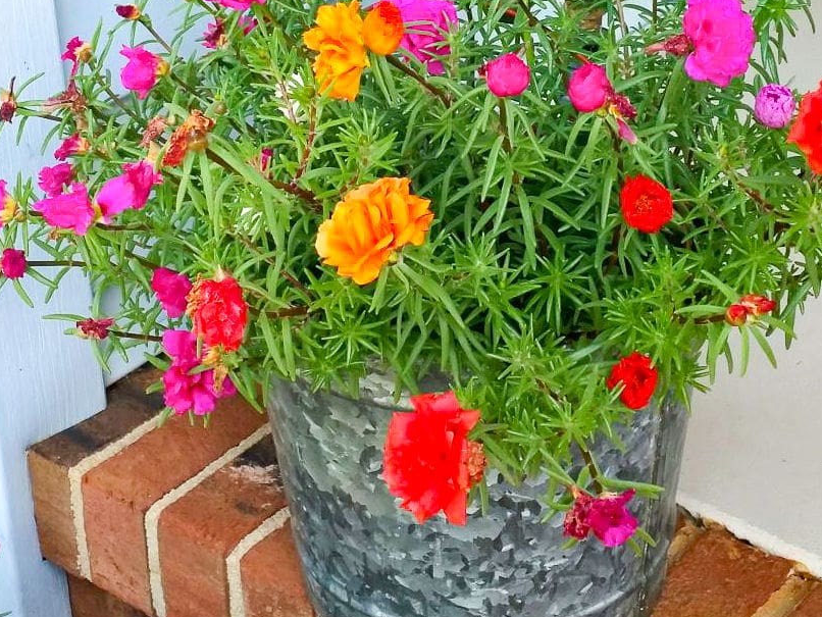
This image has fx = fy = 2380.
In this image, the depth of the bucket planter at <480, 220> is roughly 118.8 cm.
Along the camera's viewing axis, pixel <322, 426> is 124.9 cm out.
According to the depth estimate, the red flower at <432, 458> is 108.0 cm from the camera.
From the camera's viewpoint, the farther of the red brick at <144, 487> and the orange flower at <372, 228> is the red brick.
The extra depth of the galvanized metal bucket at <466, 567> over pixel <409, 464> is 18.4 cm.
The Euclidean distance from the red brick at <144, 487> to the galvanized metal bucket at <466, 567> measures 30.9 cm.
